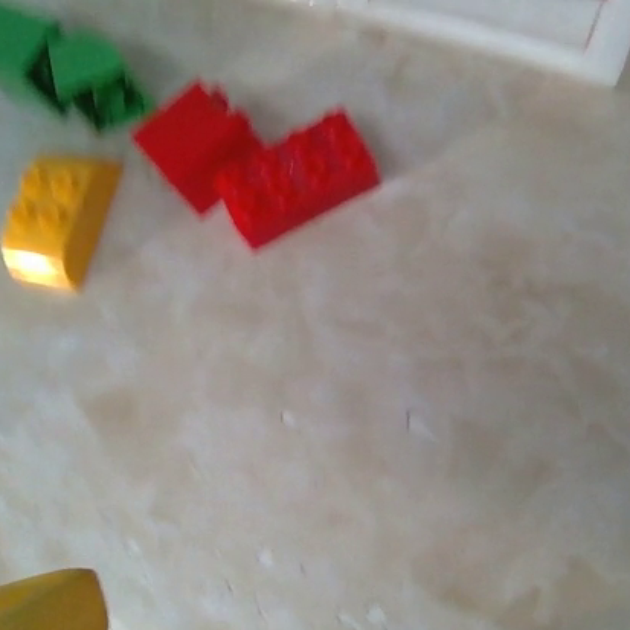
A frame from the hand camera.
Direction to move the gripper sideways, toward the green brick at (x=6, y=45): left.
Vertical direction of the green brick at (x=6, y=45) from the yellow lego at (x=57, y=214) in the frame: up
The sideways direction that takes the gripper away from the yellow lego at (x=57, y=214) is right.
